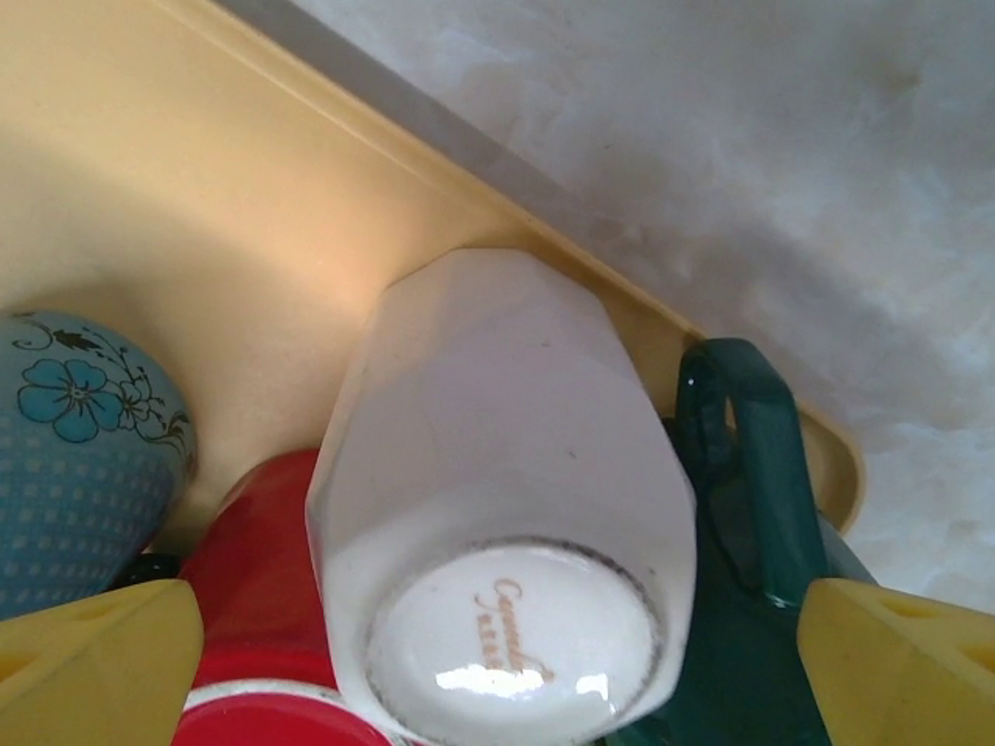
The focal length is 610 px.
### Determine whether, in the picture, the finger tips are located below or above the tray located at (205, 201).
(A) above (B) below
B

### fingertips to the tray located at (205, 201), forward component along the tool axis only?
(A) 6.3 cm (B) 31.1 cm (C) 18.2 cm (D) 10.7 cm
D

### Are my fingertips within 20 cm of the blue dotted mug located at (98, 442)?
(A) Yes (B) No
A

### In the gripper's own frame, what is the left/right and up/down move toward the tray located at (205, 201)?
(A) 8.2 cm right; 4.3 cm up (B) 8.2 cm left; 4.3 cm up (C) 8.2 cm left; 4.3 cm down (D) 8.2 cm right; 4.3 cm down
B

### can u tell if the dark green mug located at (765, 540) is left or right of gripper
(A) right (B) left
A

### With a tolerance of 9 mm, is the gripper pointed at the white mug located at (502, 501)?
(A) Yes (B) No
B

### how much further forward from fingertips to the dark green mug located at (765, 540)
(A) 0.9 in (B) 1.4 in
B

